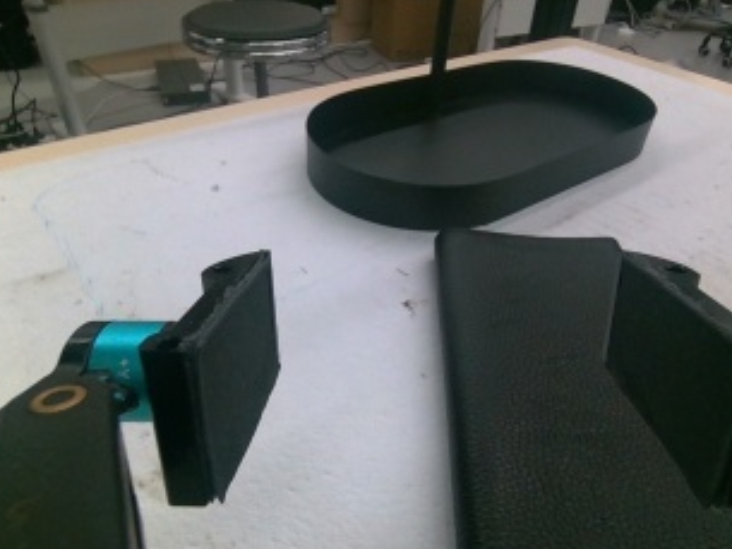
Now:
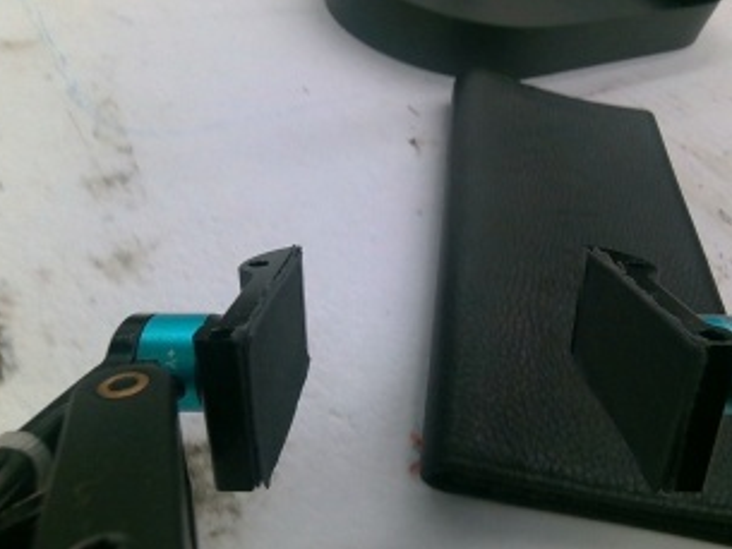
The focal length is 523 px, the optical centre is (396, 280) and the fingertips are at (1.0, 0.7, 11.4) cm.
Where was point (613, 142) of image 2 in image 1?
[586, 272]
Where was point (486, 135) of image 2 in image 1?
[471, 291]
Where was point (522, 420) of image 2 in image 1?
out of view
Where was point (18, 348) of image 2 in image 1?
out of view
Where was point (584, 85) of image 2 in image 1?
[550, 214]
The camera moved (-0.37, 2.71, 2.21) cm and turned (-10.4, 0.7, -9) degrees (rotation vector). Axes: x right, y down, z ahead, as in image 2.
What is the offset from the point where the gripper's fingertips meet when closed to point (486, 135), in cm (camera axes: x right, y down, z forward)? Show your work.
Match in image 1: (471, 291)
Lens distortion: small
Without the rotation = (471, 291) rotated by (10.4, -0.7, 9) degrees = (470, 207)
Shift in y = 207 − 135 = 72 px
Pixels from centre = 207 − 280 = -73 px
Depth = (focal length × move down − pixels from centre × move ahead) ÷ shift = (523 × 2.71 − (-73) × 2.21) ÷ 72 = (1417.33 − (-161.33)) ÷ 72 = 1578.66 ÷ 72 = 21.9 cm
Right of the camera = (x − centre x) × depth ÷ focal length = (486 − 396) × 21.9 ÷ 523 = 3.8 cm
Down from the camera = (y − centre y) × depth ÷ focal length = (135 − 280) × 21.9 ÷ 523 = -6.1 cm
Offset = (right, down, depth) − fingertips = (3.8, -6.1, 21.9) − (1.0, 0.7, 11.4) = (2.8, -6.8, 10.5) cm
Between the fingers? no
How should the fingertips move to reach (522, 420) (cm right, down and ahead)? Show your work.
Match in image 1: out of view, so can't triangulate
Depth ≈ 13.7 cm
Right of the camera = (x − centre x) × depth ÷ focal length = (522 − 396) × 13.7 ÷ 523 = 3.3 cm
Down from the camera = (y − centre y) × depth ÷ focal length = (420 − 280) × 13.7 ÷ 523 = 3.7 cm
Offset = (right, down, depth) − fingertips = (3.3, 3.7, 13.7) − (1.0, 0.7, 11.4) = (2.3, 3.0, 2.3) cm
Between the fingers? no
